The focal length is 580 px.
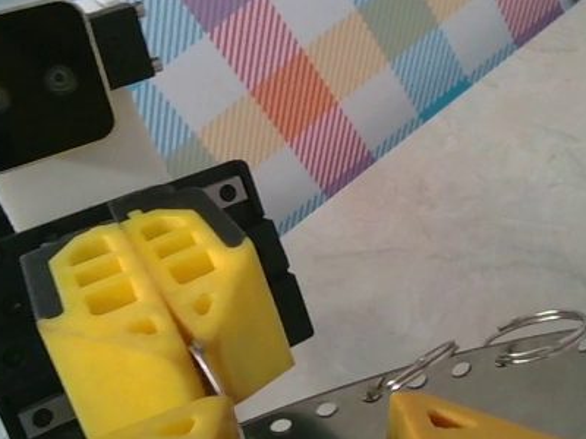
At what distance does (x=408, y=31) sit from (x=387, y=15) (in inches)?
1.47

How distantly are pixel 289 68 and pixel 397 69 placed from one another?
153 mm

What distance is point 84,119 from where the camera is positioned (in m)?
0.166

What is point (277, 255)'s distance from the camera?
19.7 centimetres

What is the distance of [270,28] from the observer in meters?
0.707

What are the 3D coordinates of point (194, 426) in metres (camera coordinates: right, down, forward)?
(-0.014, 0.029, 0.080)

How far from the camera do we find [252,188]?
0.201 meters

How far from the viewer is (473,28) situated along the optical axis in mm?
787

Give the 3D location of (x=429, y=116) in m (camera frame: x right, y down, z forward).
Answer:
(0.195, -0.147, 0.815)

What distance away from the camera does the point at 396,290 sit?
54.4 cm

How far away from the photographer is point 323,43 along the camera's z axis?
0.733m

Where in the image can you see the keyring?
(547, 353)

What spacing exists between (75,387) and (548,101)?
0.621 meters

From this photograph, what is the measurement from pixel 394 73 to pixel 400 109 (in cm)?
5.0

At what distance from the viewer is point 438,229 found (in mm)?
574

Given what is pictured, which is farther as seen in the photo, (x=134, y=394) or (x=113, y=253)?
(x=113, y=253)

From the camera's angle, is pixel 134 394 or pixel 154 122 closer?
pixel 134 394

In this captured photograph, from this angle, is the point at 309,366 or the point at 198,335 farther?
the point at 309,366
